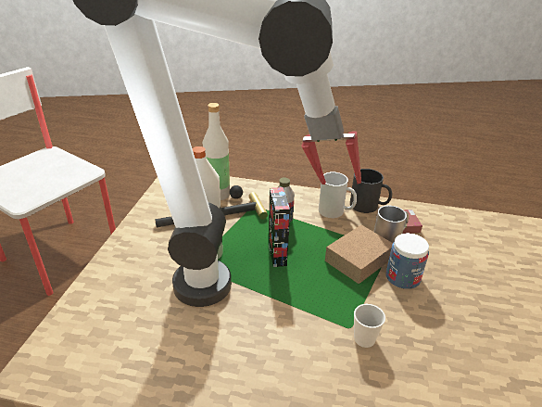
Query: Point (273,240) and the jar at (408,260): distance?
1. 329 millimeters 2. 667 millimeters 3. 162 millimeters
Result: 1.
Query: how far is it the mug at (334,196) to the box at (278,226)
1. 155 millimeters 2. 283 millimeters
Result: 2.
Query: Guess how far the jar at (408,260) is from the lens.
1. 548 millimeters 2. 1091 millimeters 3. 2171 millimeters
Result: 2.
